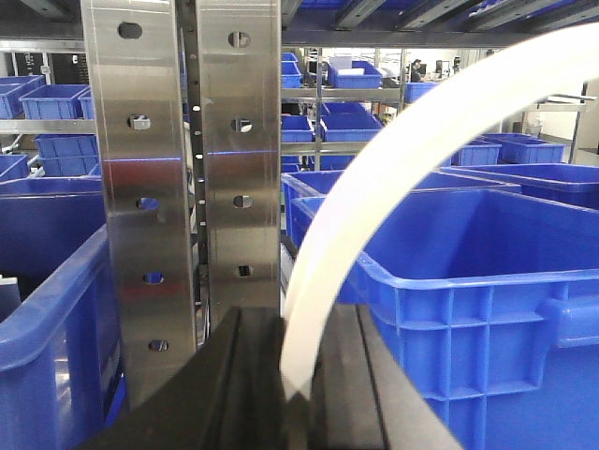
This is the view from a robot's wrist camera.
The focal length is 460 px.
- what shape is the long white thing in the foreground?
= It's a long, smooth curve, like an arc.
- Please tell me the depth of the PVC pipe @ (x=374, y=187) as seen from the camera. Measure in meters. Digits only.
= 0.091
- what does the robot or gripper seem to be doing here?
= It seems to be handling a curved white part near racks of blue bins.
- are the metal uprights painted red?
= No, they're bare silver metal.
